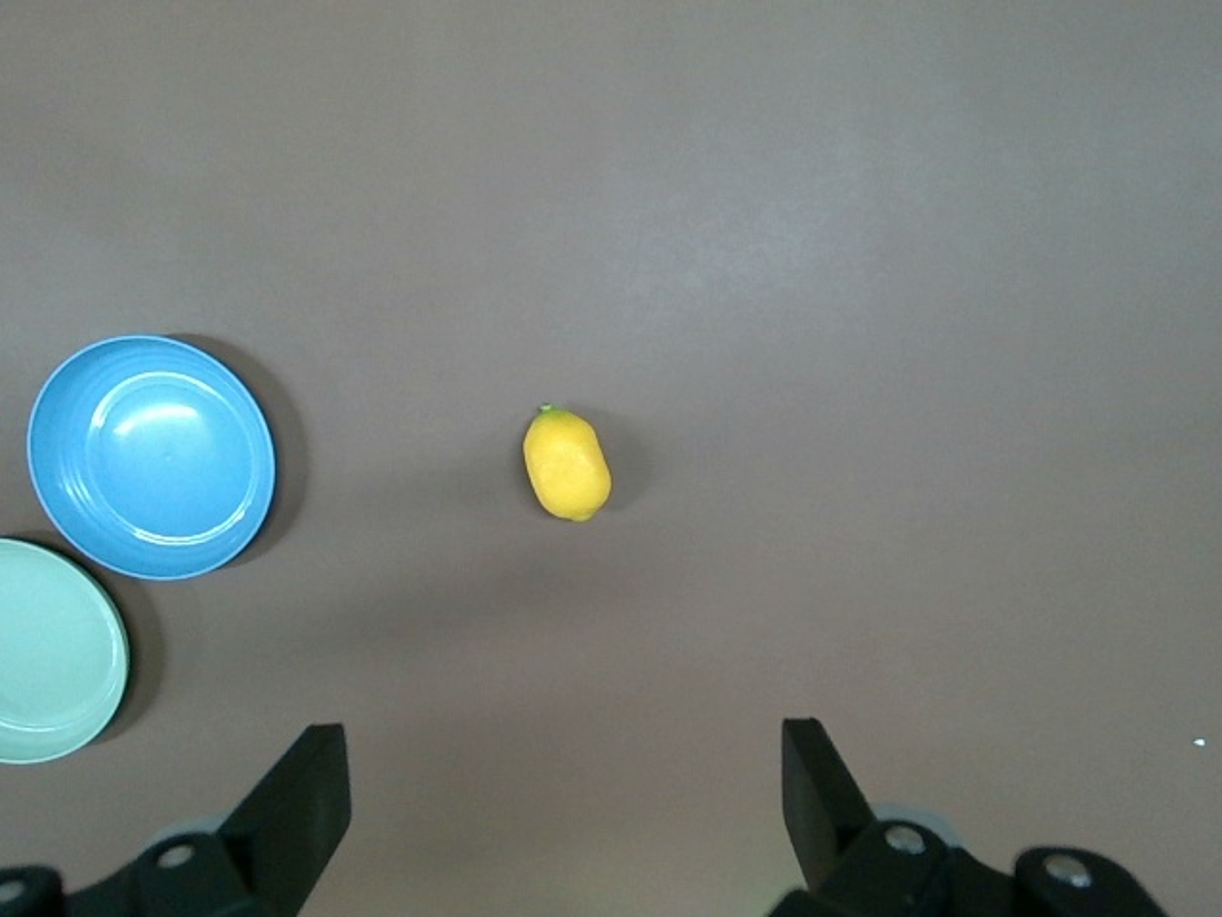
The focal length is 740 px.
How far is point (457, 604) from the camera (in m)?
0.624
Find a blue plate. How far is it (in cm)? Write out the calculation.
Pixel: (149, 440)
Edges: (61, 366), (242, 547)
Size in pixels = sqrt((242 - 61)**2 + (547 - 366)**2) = 256 px
True size ~ 19.8 cm
Distance = focal length * true size / size in pixels = 740 * 19.8 / 256 = 57.2 cm
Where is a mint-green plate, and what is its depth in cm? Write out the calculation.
Pixel: (62, 629)
Edges: (64, 560), (64, 753)
Size in pixels = 753 - 560 = 193 px
True size ~ 16.7 cm
Distance = focal length * true size / size in pixels = 740 * 16.7 / 193 = 64.0 cm
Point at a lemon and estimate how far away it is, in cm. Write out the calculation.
Pixel: (566, 467)
Edges: (546, 405), (584, 521)
Size in pixels = sqrt((584 - 546)**2 + (521 - 405)**2) = 122 px
True size ~ 9.4 cm
Distance = focal length * true size / size in pixels = 740 * 9.4 / 122 = 57.0 cm
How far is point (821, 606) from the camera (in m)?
0.617
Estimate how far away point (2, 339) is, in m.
0.592
